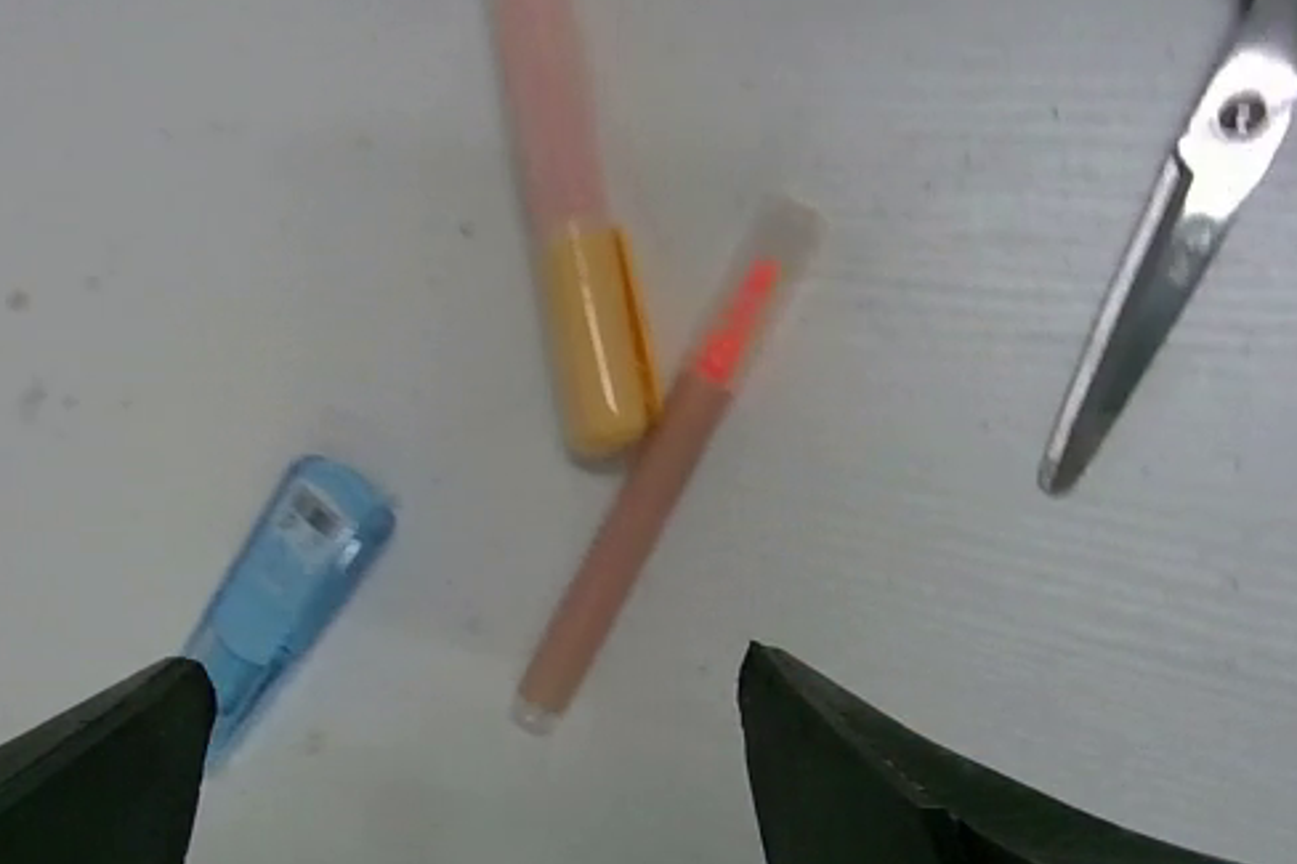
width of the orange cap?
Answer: roughly 21 millimetres
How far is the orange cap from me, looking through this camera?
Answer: roughly 210 millimetres
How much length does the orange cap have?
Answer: roughly 46 millimetres
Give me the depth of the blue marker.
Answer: roughly 235 millimetres
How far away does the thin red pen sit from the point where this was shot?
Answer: roughly 216 millimetres
